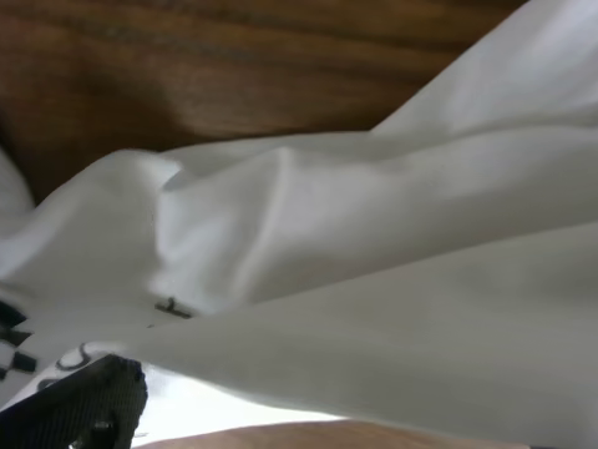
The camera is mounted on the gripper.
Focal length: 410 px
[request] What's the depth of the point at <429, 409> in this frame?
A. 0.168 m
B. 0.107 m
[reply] B.
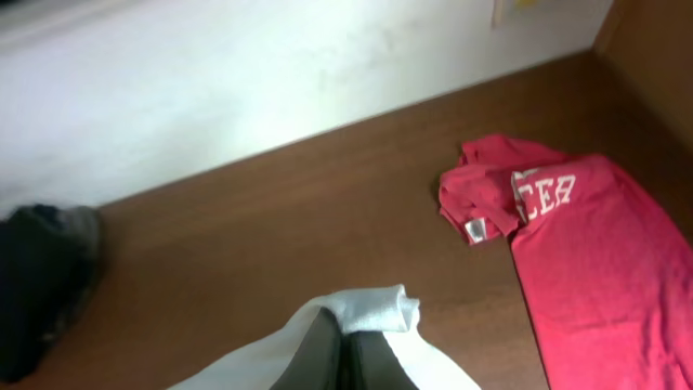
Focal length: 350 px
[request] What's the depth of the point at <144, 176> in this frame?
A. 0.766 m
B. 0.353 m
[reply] A.
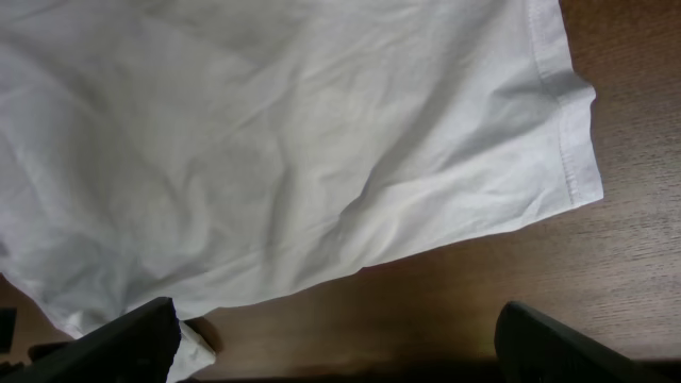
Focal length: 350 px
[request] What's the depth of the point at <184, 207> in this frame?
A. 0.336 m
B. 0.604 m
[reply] A.
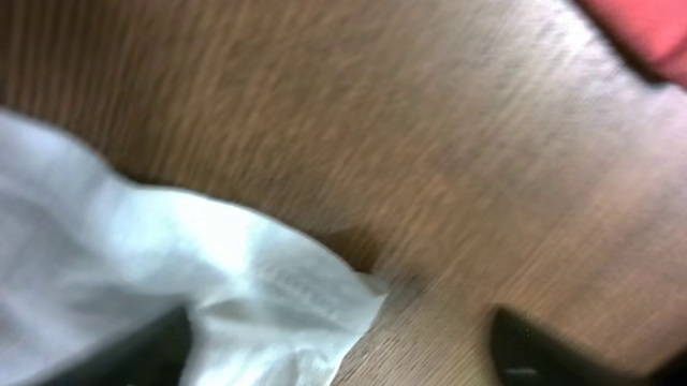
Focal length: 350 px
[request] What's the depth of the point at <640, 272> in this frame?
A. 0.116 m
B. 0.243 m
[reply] A.
